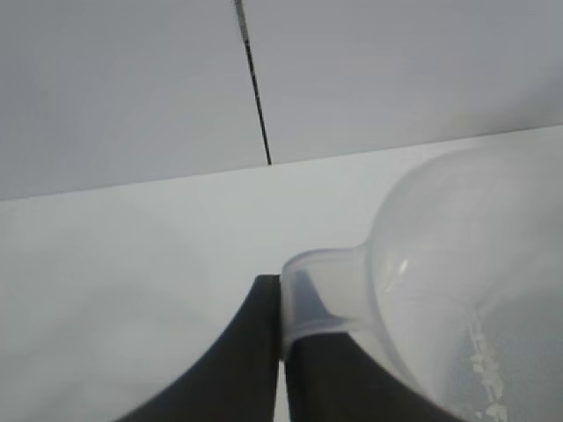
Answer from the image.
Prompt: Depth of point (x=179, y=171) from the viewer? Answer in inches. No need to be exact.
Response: 18 in

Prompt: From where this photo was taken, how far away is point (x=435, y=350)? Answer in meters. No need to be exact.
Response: 0.33 m

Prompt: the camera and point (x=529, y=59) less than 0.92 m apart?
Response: Yes

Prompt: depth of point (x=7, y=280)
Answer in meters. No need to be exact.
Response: 0.40 m

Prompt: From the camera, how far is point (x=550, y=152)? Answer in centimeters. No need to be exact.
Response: 46 cm

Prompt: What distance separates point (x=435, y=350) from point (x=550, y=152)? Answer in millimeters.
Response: 255 mm

